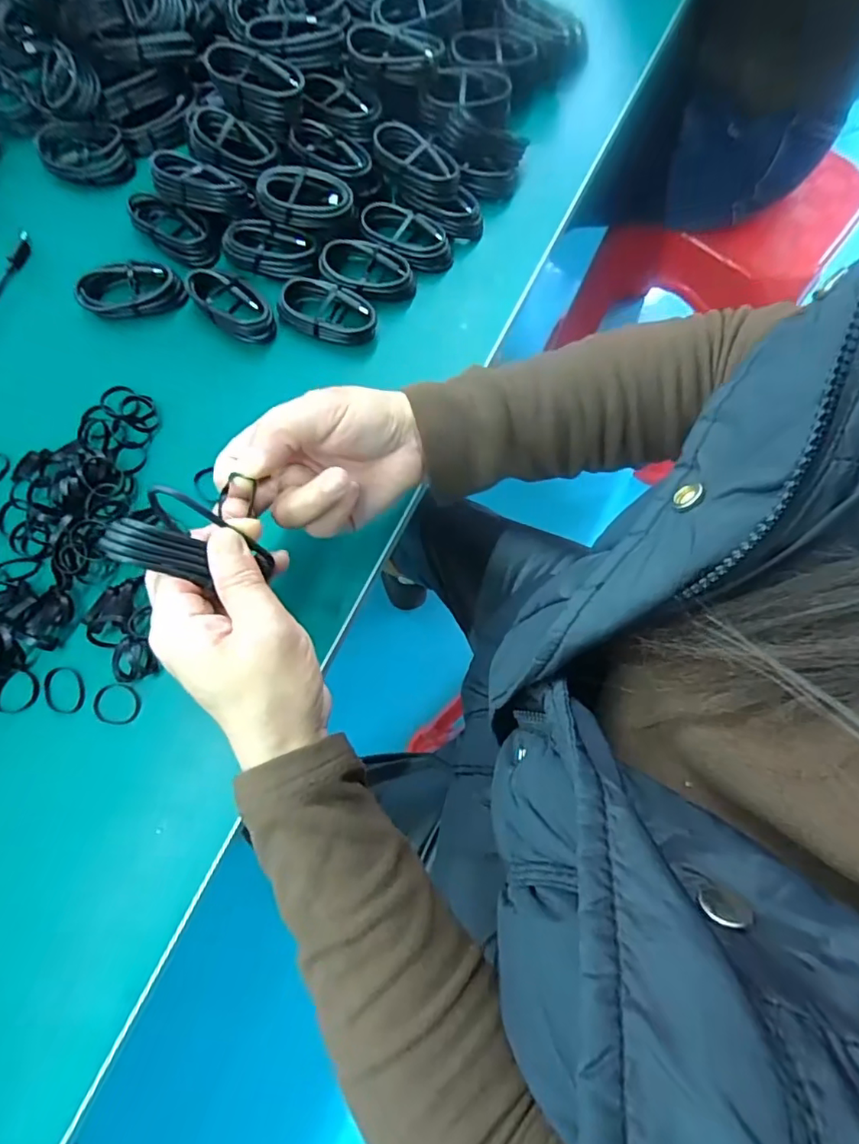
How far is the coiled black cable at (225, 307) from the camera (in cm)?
41.6
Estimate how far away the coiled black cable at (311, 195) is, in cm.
41.6
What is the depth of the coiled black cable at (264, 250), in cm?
42.6
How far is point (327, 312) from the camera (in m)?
0.402
